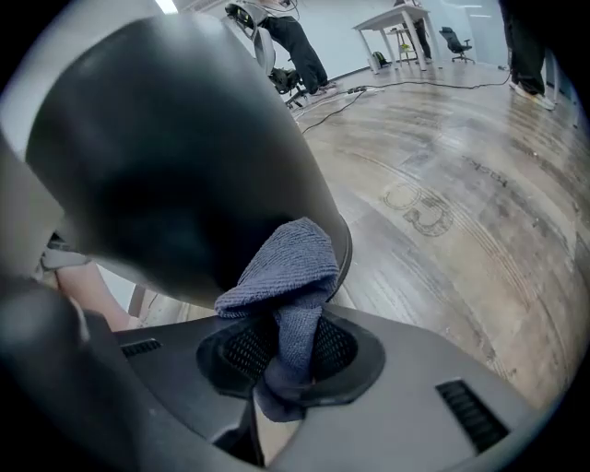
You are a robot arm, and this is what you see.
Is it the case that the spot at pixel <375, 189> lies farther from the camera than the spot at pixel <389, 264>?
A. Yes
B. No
A
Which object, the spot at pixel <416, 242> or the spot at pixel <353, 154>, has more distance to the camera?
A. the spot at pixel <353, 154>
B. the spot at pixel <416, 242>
A
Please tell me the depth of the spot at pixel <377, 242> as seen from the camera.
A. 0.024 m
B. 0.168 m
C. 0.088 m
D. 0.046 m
B
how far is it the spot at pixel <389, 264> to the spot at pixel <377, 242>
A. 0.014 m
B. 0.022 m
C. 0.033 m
C
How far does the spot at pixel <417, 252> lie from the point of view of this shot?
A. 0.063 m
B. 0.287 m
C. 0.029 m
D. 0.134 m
D
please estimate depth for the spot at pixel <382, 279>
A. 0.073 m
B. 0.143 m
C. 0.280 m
B
